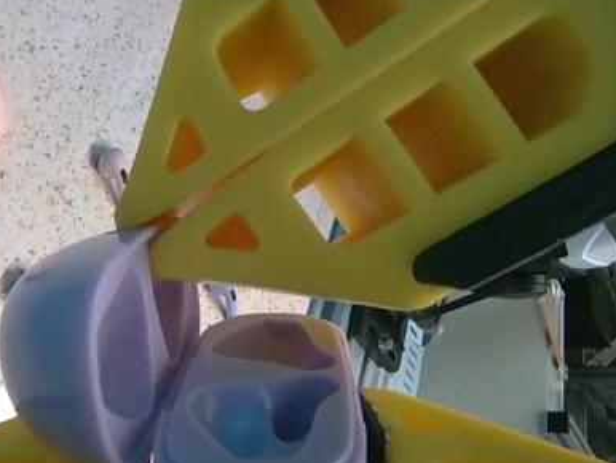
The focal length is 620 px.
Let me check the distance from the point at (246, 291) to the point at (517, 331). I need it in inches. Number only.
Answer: 21.8
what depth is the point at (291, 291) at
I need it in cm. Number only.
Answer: 7.3
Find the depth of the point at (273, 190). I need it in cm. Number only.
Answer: 7.2
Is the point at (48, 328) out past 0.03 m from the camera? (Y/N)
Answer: Y
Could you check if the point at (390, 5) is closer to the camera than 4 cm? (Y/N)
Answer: N
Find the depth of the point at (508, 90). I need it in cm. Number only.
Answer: 7.5
